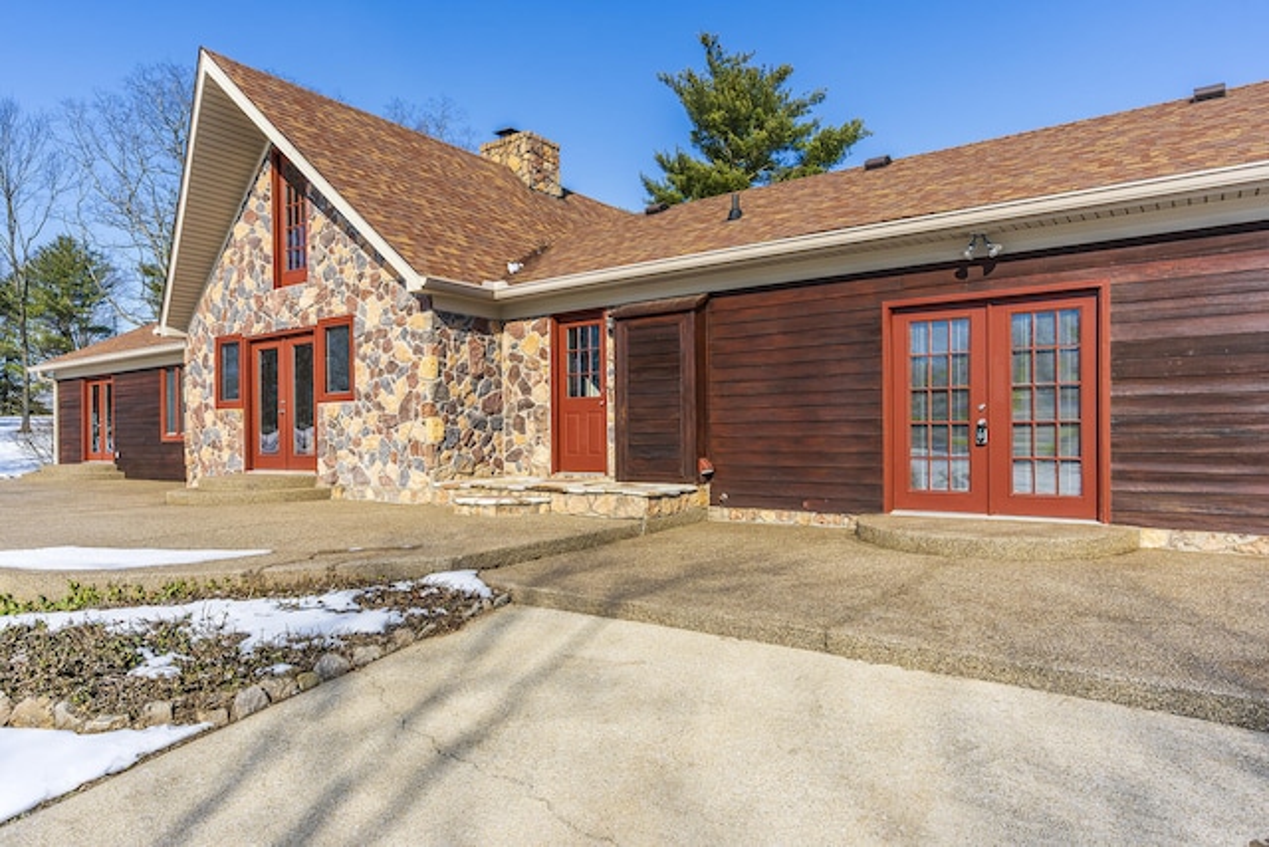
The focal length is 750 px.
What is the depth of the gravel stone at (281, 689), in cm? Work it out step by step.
Edges: (261, 688), (297, 683)
Real size ≈ 16.9 cm
Size in the image = √((297 − 261)² + (688 − 683)²) = 36 px
Depth = focal length × real size ÷ size in the image = 750 × 16.9 ÷ 36 = 352.1 cm
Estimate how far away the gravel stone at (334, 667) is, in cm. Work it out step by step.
Edges: (315, 671), (349, 659)
Real size ≈ 18.3 cm
Size in the image = √((349 − 315)² + (671 − 659)²) = 36 px
Depth = focal length × real size ÷ size in the image = 750 × 18.3 ÷ 36 = 381.2 cm
